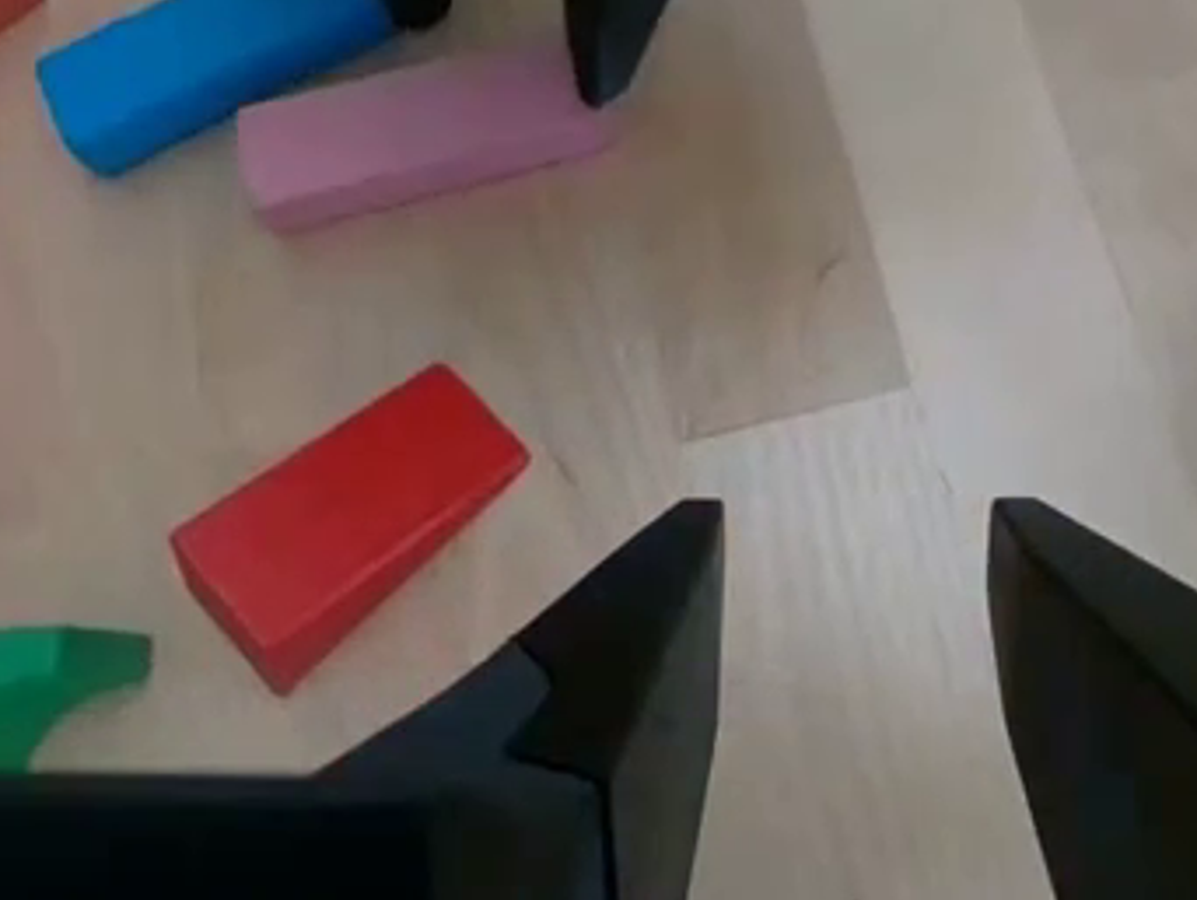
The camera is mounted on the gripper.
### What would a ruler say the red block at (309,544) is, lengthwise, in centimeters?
Looks like 6.0 centimeters.

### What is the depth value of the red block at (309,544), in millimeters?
Depth: 204 millimeters.

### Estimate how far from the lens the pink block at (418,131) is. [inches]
The camera is 9.3 inches from the pink block at (418,131).

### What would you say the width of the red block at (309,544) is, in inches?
It measures about 1.2 inches.

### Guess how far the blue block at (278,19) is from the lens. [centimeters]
Roughly 24.0 centimeters.

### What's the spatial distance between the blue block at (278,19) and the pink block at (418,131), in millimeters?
roughly 40 millimeters

